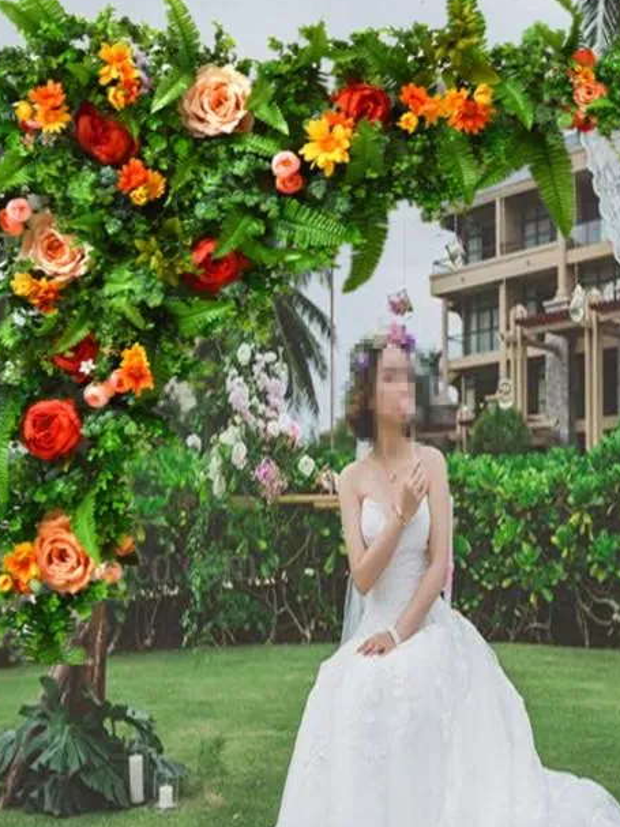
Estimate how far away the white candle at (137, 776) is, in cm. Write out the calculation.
Opposite edges: (135, 753), (137, 805)
True size: about 23.8 cm
Size in pixels = sqrt((137 - 135)^2 + (805 - 753)^2) = 52 px
Focal length: about 1110 px
Depth = focal length * true size / size in pixels = 1110 * 23.8 / 52 = 508.0 cm
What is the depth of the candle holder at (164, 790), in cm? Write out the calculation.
Opposite edges: (166, 769), (165, 810)
True size: about 19.0 cm
Size in pixels = sqrt((166 - 165)^2 + (810 - 769)^2) = 41 px
Depth = focal length * true size / size in pixels = 1110 * 19.0 / 41 = 514.4 cm
